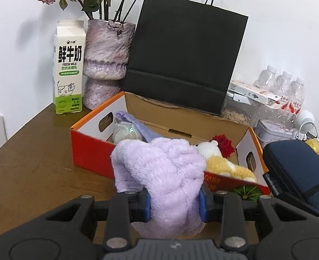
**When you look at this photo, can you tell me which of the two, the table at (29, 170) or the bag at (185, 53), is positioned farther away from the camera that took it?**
bag

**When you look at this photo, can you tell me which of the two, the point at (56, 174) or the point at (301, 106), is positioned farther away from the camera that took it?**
point at (301, 106)

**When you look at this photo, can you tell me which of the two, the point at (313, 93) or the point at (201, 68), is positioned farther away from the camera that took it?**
point at (313, 93)

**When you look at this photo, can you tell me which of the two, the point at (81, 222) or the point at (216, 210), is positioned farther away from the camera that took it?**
point at (216, 210)

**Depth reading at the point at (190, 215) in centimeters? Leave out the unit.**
12.0

